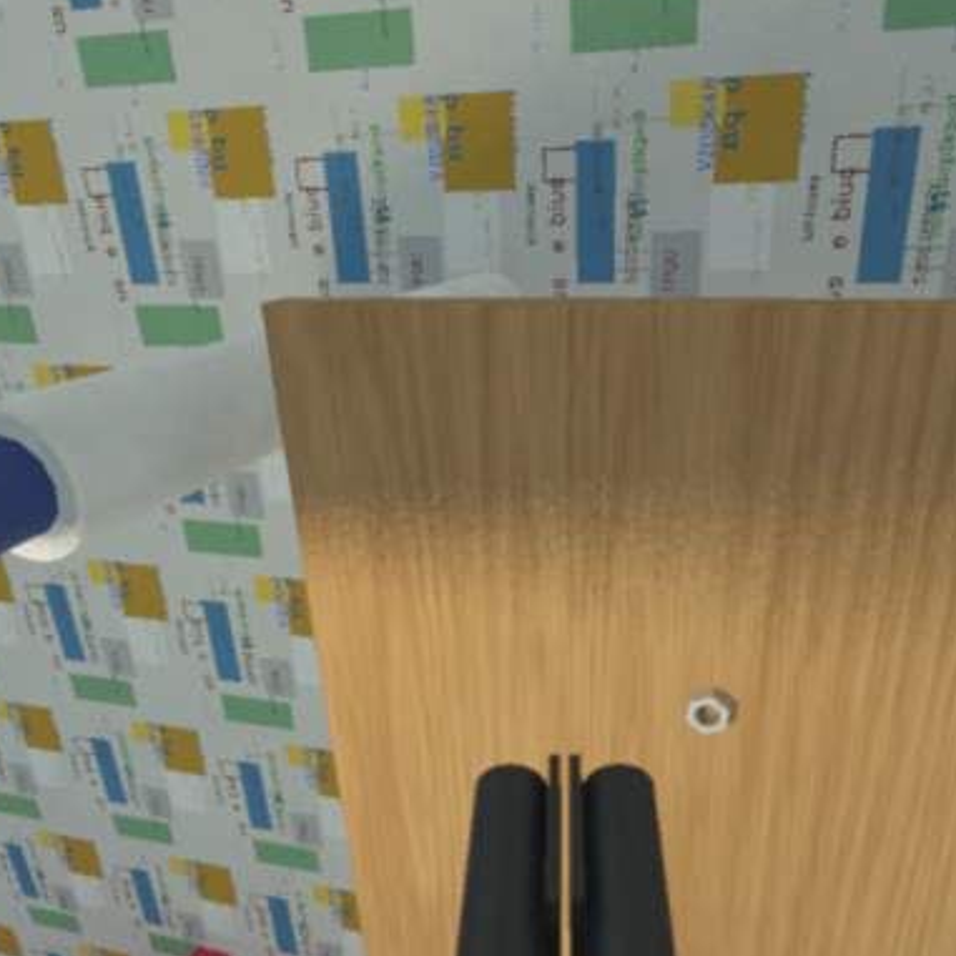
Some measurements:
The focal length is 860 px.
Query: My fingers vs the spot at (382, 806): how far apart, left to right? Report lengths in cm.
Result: It's 10.7 centimetres to the left.
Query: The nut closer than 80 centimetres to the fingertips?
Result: yes
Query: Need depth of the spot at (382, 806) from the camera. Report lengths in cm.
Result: The spot at (382, 806) sits about 52.3 centimetres away.
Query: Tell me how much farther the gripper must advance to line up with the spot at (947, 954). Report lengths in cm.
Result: Approximately 21.2 centimetres.
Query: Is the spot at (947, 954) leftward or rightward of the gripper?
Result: Easy: right.
